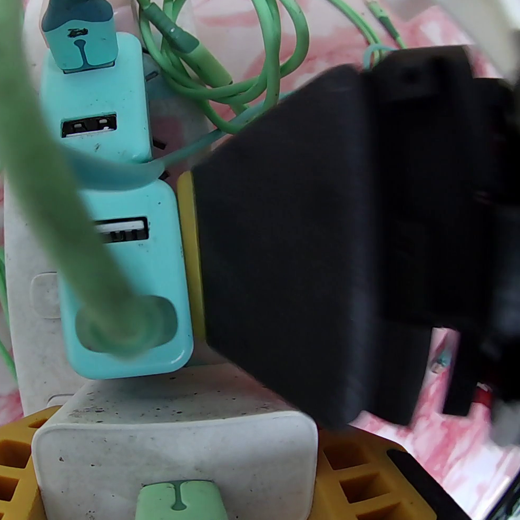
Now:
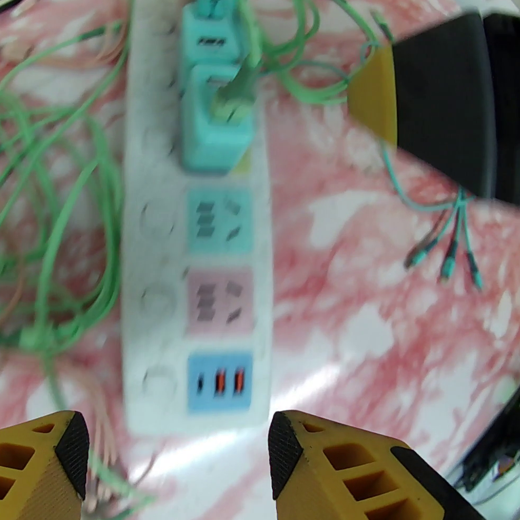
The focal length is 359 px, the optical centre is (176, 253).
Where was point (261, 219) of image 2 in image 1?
hidden
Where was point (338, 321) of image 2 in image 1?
hidden
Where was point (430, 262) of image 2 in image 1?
hidden
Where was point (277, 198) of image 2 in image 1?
hidden
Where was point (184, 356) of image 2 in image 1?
out of view
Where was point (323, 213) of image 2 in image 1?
hidden
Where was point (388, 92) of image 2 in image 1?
moved
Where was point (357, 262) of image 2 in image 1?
hidden
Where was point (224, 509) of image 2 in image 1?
out of view
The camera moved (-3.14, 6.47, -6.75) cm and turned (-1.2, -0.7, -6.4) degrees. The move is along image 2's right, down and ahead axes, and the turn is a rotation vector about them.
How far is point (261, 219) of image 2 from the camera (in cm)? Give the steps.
In image 1: hidden, so can't triangulate
Depth by eye: about 18.2 cm
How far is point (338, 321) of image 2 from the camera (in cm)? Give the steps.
In image 1: hidden, so can't triangulate
Depth by eye: about 21.1 cm
